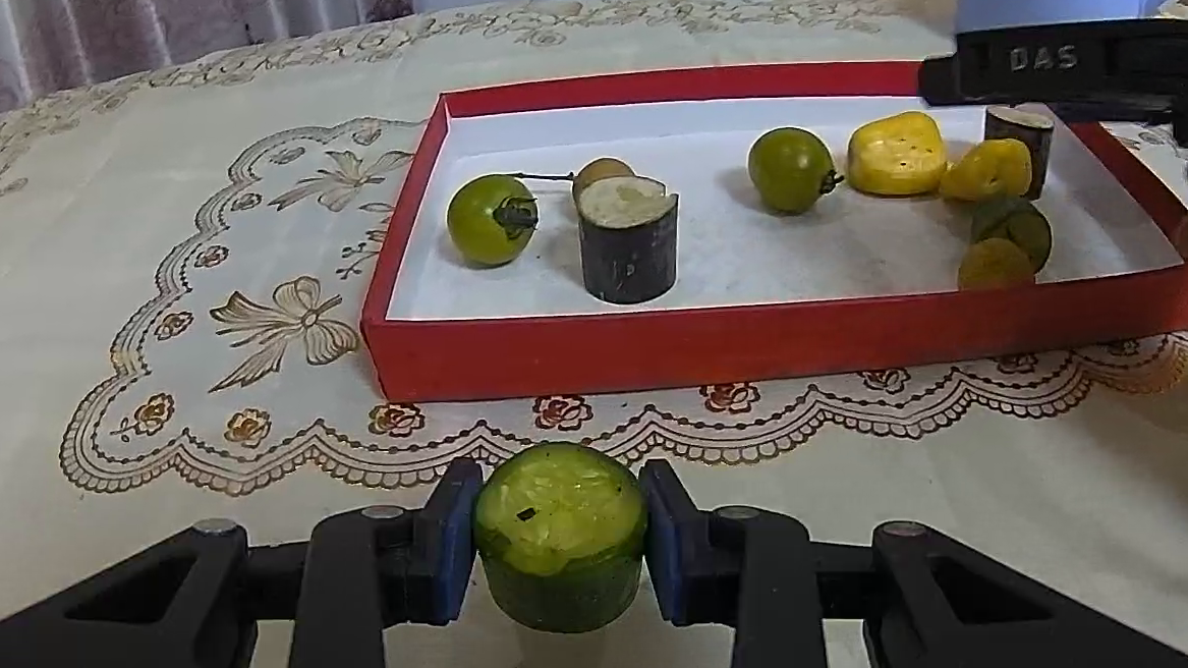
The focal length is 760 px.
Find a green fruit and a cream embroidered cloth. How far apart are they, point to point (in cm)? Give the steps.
Green fruit: pixel (495, 211), depth ~ 27.8 cm
Cream embroidered cloth: pixel (94, 335), depth ~ 28.7 cm
Difference in the image plane ~ 18.5 cm
Depth difference = 28.7 - 27.8 = 0.9 cm
Straight-line distance = sqrt(difference in the image plane**2 + depth difference**2) = sqrt(18.5**2 + 0.9**2) = 18.5 cm
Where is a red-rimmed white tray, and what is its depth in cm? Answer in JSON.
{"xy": [461, 339], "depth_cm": 22.2}
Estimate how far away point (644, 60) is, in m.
0.48
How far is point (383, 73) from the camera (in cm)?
49.9
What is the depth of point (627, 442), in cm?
22.3
